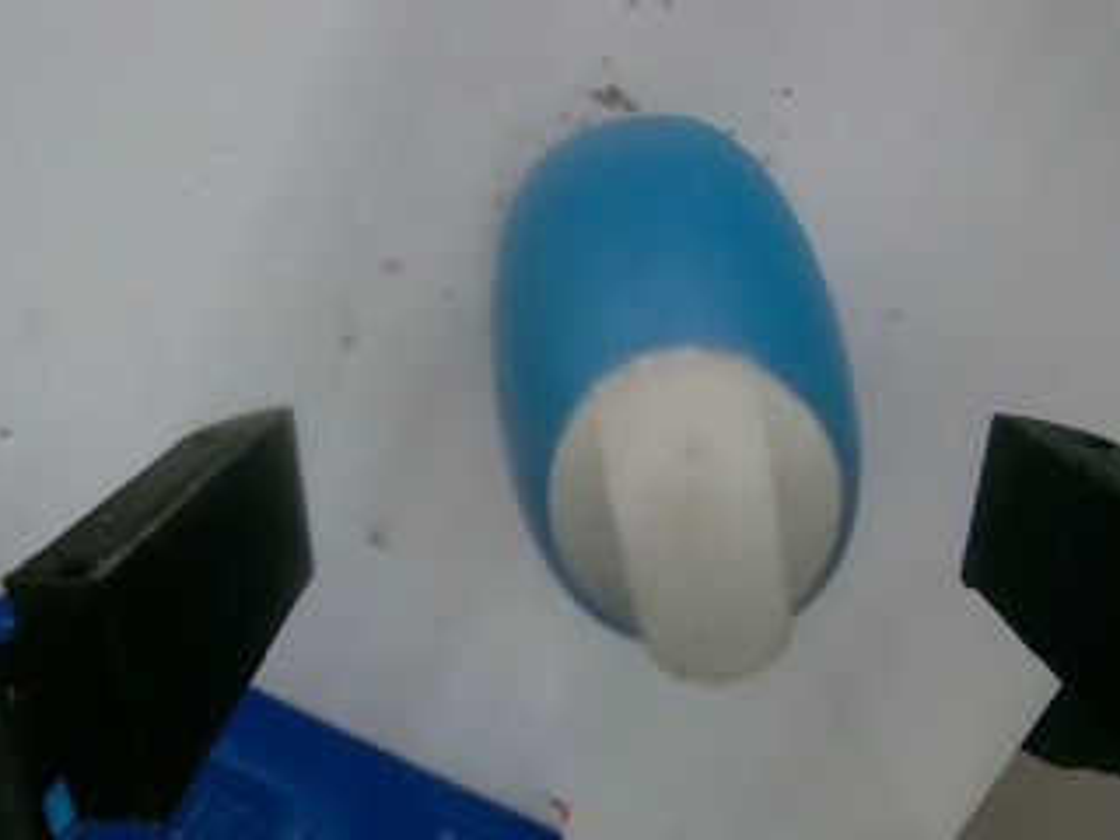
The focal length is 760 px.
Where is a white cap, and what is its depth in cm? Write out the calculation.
Position in the image: (698, 477)
Endpoints: (572, 424), (810, 583)
Size in the image = sqrt((810 - 572)^2 + (583 - 424)^2) = 286 px
Actual size ≈ 3.1 cm
Distance from the camera = focal length * actual size / size in the image = 760 * 3.1 / 286 = 8.2 cm
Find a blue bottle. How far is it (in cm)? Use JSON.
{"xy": [680, 428], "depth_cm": 7.9}
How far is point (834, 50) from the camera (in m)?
0.244
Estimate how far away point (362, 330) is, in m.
0.279
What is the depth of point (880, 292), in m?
0.258
